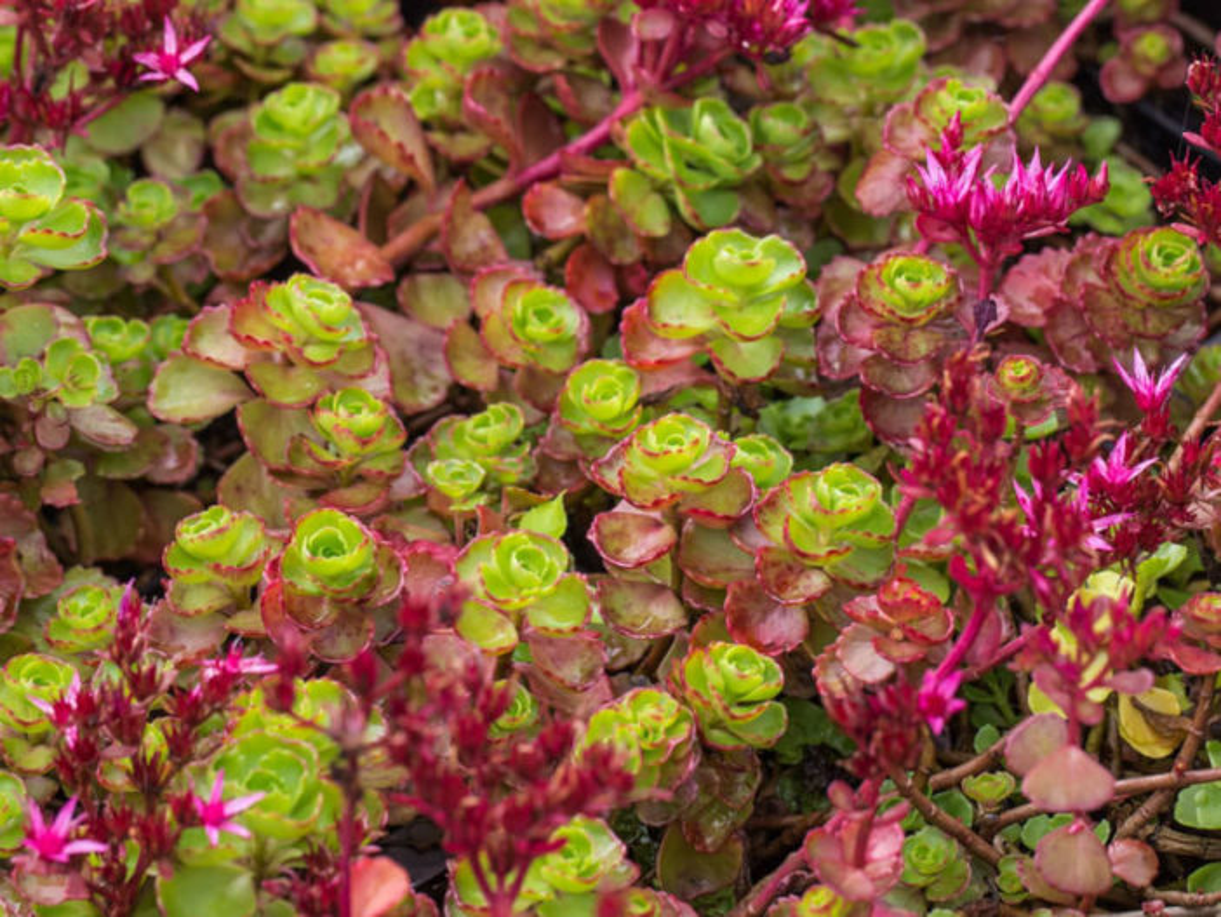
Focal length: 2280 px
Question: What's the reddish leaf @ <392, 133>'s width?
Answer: ~0.010 m.

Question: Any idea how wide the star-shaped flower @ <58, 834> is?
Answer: ~0.010 m.

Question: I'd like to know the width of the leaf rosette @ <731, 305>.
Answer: ~0.029 m.

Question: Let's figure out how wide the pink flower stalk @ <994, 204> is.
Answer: ~0.027 m.

